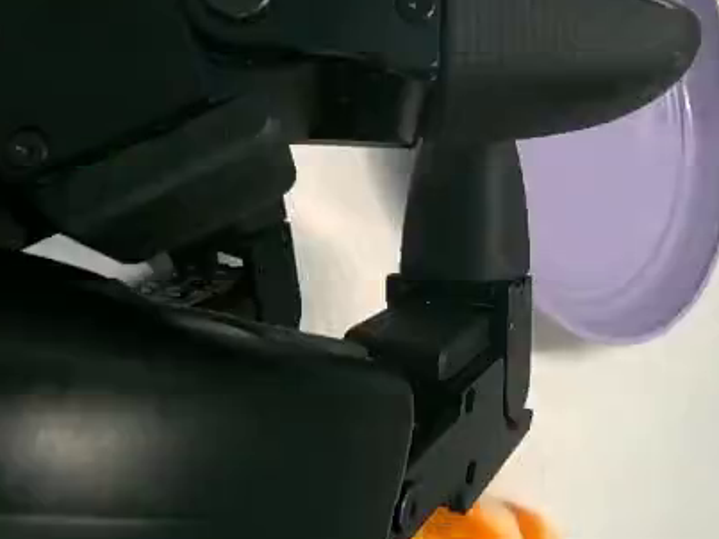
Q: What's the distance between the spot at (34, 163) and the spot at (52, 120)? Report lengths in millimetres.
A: ~4 millimetres
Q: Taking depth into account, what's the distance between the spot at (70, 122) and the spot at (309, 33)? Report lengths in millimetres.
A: ~24 millimetres
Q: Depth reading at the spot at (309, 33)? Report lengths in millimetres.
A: ~69 millimetres
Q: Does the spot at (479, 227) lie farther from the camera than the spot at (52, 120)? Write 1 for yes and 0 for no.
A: 1
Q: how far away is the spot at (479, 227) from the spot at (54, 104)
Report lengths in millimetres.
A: ~71 millimetres
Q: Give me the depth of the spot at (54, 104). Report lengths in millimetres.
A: ~65 millimetres
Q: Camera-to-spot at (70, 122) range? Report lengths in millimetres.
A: ~65 millimetres
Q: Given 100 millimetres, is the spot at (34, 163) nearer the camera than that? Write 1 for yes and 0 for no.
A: 1
